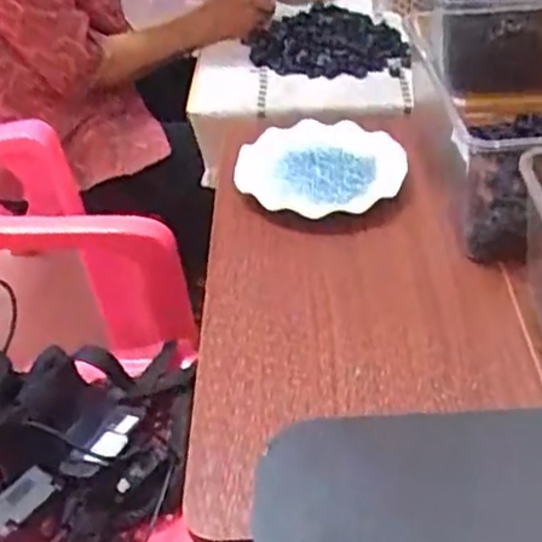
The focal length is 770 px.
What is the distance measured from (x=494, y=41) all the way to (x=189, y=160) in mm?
471

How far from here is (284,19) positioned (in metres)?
1.358

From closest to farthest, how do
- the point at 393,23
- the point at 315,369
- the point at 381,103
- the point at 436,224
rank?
the point at 315,369 → the point at 436,224 → the point at 381,103 → the point at 393,23

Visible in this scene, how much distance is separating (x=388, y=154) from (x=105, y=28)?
49.4cm

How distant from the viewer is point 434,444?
328 mm

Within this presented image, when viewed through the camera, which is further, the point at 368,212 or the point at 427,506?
the point at 368,212

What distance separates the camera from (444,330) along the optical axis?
773 mm

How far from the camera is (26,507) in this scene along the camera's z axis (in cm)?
78.8

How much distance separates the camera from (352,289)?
791 millimetres

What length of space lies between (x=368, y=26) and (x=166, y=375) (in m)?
0.703

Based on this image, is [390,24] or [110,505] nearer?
[110,505]

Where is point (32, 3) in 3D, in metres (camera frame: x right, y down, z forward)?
(-0.317, -0.356, 1.051)

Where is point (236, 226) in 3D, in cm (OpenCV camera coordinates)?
(-3.9, -5.0, 87.9)

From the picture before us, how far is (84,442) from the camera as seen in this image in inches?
31.39

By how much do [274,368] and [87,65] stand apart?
674mm

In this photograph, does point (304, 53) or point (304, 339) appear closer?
point (304, 339)

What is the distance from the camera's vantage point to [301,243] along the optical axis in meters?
0.811

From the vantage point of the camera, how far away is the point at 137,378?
3.070 ft

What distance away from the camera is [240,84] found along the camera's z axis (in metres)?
1.170

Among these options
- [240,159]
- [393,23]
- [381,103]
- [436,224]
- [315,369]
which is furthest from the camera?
[393,23]

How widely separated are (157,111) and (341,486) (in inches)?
38.51

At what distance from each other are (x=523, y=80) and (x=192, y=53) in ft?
1.748

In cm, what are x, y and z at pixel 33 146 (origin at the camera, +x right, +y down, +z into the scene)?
(-33.3, -17.4, 110.8)
